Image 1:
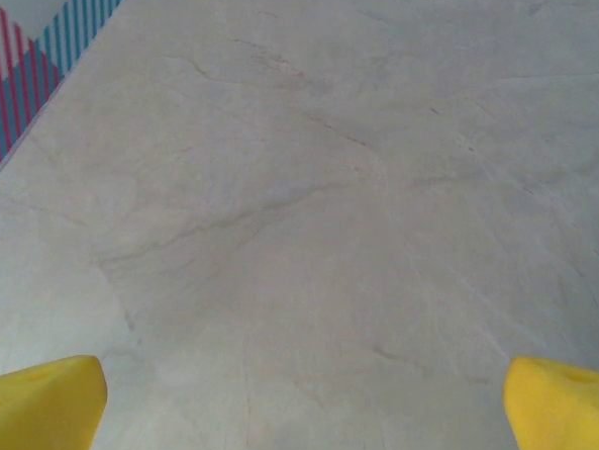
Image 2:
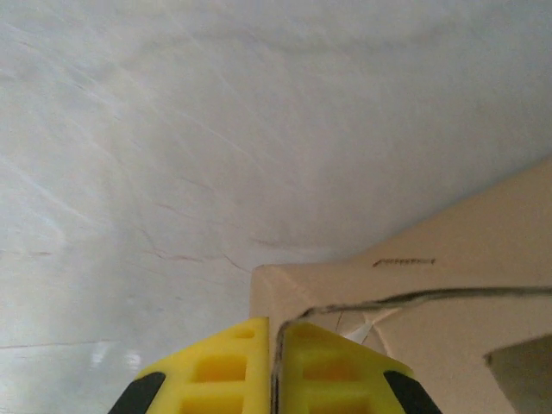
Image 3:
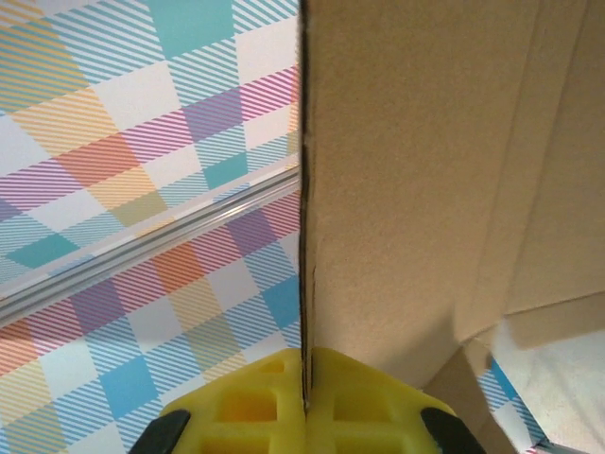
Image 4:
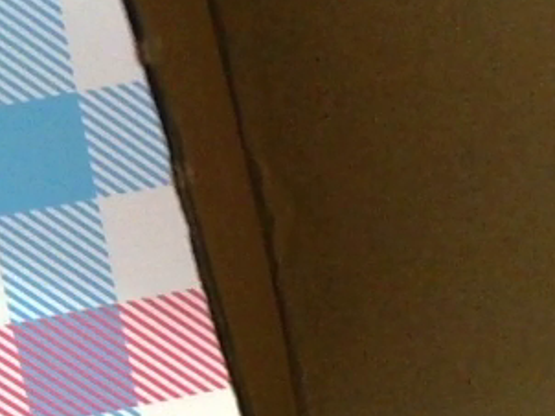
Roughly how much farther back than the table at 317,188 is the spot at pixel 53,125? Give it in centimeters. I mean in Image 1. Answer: 4.1 centimetres.
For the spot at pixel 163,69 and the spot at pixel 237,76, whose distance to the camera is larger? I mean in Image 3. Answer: The spot at pixel 237,76.
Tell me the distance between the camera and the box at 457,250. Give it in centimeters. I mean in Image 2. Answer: 18.4 centimetres.
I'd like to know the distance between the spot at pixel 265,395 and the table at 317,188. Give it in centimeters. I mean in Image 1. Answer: 9.8 centimetres.
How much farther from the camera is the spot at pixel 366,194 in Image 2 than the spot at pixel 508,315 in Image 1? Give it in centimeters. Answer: 2.8 centimetres.
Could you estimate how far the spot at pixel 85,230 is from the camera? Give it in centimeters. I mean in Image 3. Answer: 65.0 centimetres.
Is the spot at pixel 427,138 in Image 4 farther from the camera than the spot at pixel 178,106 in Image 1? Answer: No.
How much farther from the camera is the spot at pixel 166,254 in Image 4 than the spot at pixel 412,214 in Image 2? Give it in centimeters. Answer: 40.0 centimetres.
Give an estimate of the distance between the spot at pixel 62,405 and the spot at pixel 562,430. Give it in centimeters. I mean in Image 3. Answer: 89.3 centimetres.
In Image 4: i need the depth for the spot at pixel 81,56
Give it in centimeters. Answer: 57.8 centimetres.
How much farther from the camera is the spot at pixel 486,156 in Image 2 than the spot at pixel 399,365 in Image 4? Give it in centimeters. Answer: 9.6 centimetres.
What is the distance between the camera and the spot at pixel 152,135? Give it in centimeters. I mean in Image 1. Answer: 22.5 centimetres.
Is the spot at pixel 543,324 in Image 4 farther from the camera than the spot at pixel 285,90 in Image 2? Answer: No.
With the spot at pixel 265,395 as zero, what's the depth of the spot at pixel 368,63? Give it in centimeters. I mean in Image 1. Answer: 5.8 centimetres.
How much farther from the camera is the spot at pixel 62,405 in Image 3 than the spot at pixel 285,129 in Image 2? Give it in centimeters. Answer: 50.9 centimetres.
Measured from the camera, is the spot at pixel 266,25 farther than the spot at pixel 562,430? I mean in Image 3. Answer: No.
